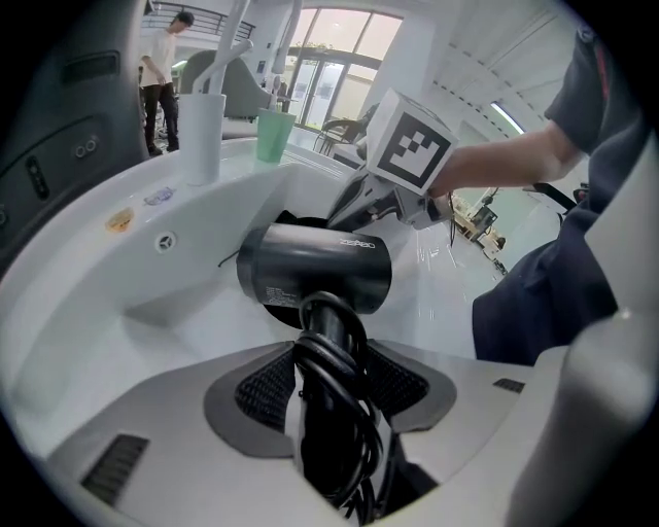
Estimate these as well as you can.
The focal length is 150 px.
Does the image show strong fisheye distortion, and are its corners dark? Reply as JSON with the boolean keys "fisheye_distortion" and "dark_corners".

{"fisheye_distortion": true, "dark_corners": true}

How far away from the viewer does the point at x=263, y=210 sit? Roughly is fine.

28 cm

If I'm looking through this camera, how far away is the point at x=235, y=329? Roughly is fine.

20 cm

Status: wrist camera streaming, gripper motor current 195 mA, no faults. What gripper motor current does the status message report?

The reported gripper motor current is 195 mA.

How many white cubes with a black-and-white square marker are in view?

Just one.

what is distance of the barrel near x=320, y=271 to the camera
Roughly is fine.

12 cm

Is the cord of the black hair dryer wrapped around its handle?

Yes, it is.

